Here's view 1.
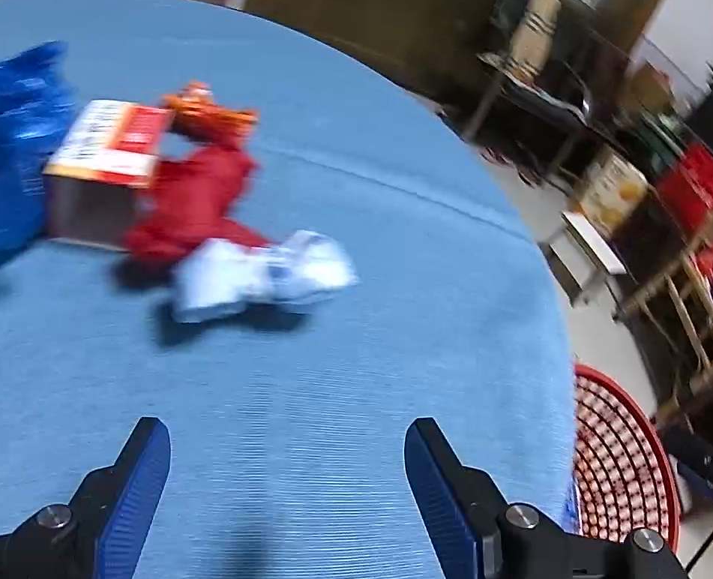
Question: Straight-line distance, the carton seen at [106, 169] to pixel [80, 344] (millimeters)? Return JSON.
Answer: {"estimate_mm": 85}

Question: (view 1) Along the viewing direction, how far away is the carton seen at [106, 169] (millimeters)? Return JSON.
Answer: {"estimate_mm": 192}

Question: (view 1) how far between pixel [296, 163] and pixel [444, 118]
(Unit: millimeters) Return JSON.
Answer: {"estimate_mm": 2339}

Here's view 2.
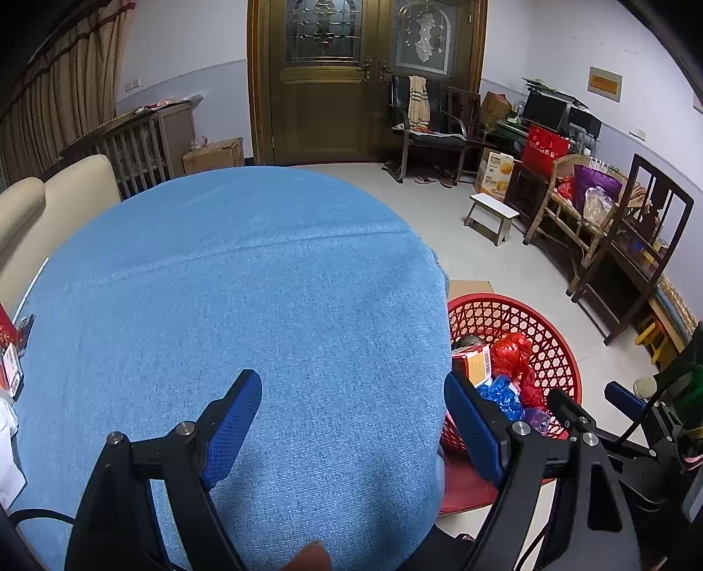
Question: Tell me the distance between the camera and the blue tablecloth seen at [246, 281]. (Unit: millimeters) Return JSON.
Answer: {"estimate_mm": 290}

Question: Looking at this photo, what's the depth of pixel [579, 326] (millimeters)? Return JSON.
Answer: {"estimate_mm": 1069}

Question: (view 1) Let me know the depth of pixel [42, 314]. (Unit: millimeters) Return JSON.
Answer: {"estimate_mm": 177}

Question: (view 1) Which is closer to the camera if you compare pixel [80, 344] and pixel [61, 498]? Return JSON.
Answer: {"estimate": "pixel [61, 498]"}

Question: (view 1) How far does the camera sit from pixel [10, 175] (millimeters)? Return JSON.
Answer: {"estimate_mm": 162}

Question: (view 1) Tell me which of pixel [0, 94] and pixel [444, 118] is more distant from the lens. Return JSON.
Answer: {"estimate": "pixel [444, 118]"}

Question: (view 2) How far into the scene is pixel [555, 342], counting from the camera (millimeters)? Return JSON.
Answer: {"estimate_mm": 332}

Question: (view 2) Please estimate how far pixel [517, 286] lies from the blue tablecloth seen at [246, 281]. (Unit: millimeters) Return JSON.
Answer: {"estimate_mm": 1413}

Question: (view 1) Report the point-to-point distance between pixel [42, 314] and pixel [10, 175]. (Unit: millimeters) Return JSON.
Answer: {"estimate_mm": 68}

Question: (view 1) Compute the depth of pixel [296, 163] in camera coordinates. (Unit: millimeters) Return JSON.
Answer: {"estimate_mm": 343}

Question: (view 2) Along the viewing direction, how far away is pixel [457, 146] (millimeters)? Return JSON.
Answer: {"estimate_mm": 1841}

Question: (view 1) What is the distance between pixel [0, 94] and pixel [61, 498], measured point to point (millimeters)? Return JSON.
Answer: {"estimate_mm": 179}

